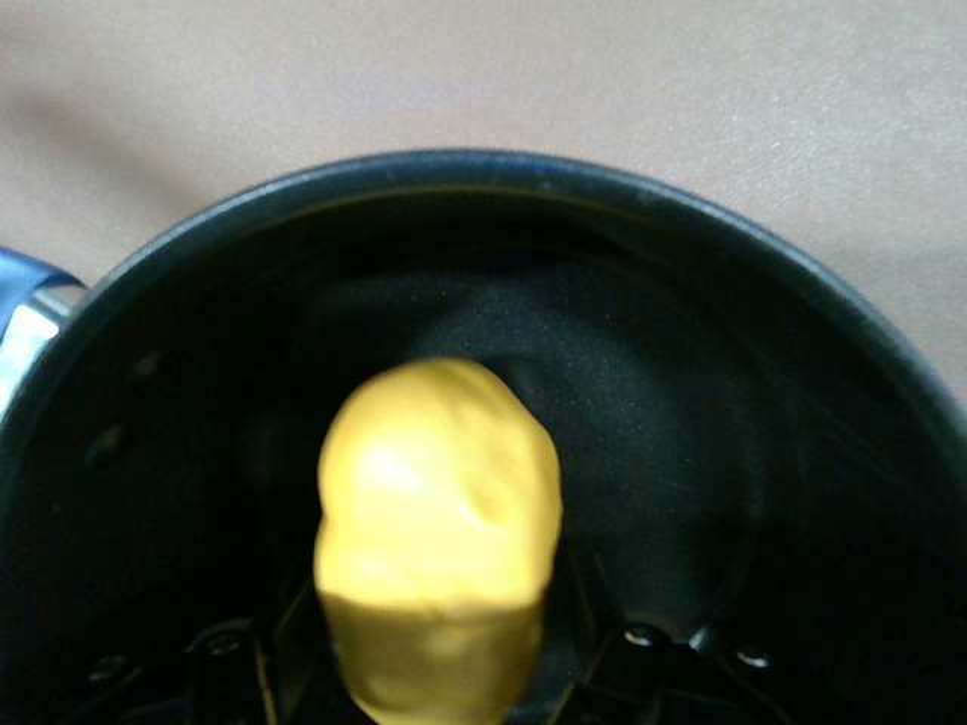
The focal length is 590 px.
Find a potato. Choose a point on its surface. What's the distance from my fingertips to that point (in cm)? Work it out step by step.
Where the fingertips would meet: pixel (448, 577), depth ≈ 16.4 cm
Potato: pixel (435, 536), depth ≈ 11.5 cm
Forward = object depth − fingertip depth = 11.5 − 16.4 = -4.9 cm
Right of the fingertips ≈ 0.1 cm
Down from the fingertips ≈ -2.6 cm
Total distance = √(forward² + right² + down²) = √((-4.9)² + 0.1² + (-2.6)²) = 5.5 cm
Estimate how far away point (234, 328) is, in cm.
13.6
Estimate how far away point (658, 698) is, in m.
0.096
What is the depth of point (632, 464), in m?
0.163
